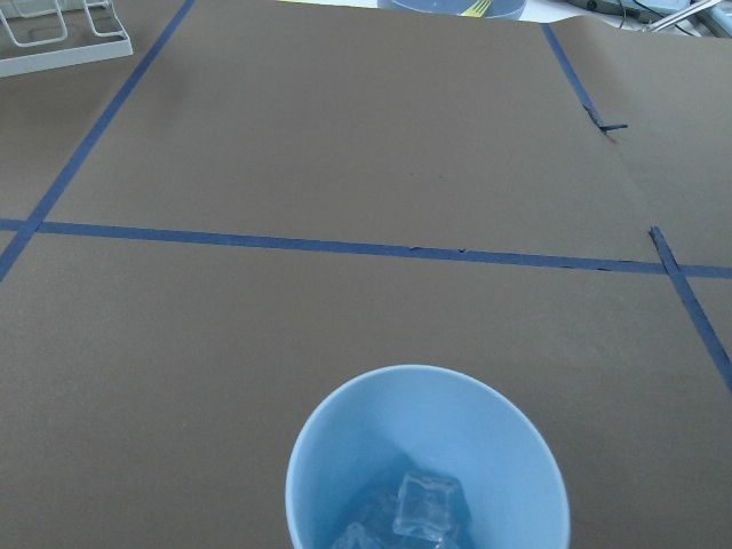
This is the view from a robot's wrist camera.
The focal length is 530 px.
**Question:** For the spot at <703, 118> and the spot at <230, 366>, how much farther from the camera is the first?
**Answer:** Something like 21.3 cm.

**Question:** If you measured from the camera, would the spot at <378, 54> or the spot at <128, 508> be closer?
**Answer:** The closer one is the spot at <128, 508>.

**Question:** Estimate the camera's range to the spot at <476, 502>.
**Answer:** Close to 19.2 cm.

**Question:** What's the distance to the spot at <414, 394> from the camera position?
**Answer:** Roughly 17.9 cm from the viewpoint.

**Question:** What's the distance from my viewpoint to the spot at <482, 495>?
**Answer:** About 18.9 cm.

